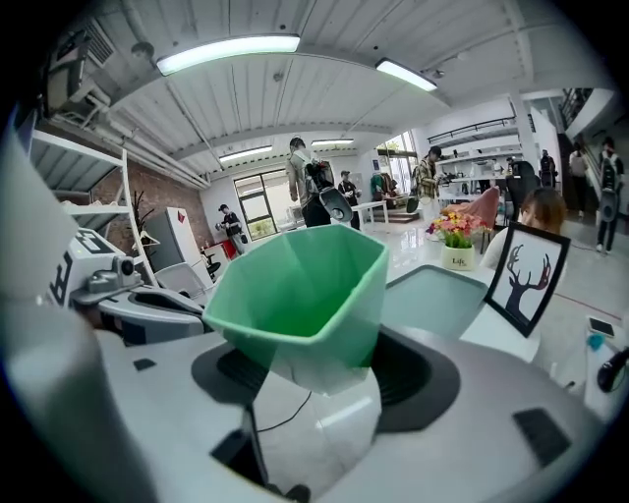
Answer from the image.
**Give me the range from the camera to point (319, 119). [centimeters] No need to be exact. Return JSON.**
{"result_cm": 262}

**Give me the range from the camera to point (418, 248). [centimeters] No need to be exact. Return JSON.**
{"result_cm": 216}

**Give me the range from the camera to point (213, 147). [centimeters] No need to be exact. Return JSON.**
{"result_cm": 224}

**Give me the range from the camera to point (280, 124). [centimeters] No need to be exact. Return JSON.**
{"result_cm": 249}

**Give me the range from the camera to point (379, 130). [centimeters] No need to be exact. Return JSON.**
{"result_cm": 325}

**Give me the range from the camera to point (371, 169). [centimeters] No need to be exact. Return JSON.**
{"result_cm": 500}

